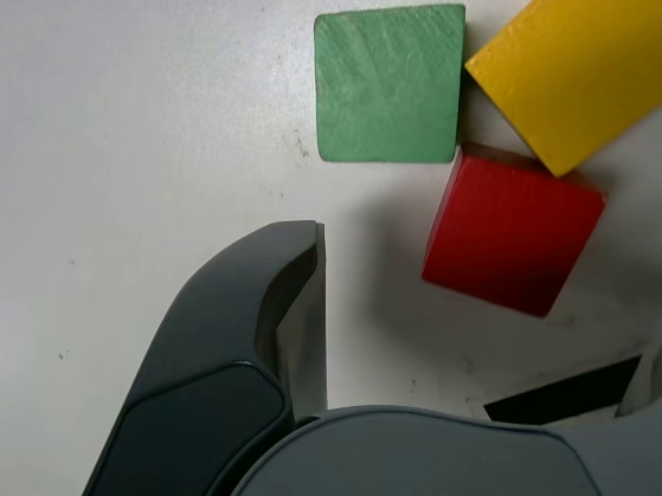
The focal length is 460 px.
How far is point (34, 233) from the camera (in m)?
0.23
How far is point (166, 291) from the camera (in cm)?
22.5
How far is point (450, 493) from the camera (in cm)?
5.5
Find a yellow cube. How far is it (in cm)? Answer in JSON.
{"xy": [577, 71], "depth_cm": 11.2}
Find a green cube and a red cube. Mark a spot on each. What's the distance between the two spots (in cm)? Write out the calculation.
Green cube: at (390, 83), depth: about 12.9 cm
Red cube: at (514, 231), depth: about 12.9 cm
Difference in the image plane: about 5.4 cm
Depth difference = 12.9 - 12.9 = 0.0 cm
Distance = sqrt(difference in the image plane^2 + depth difference^2) = sqrt(5.4^2 + 0.0^2) = 5.4 cm
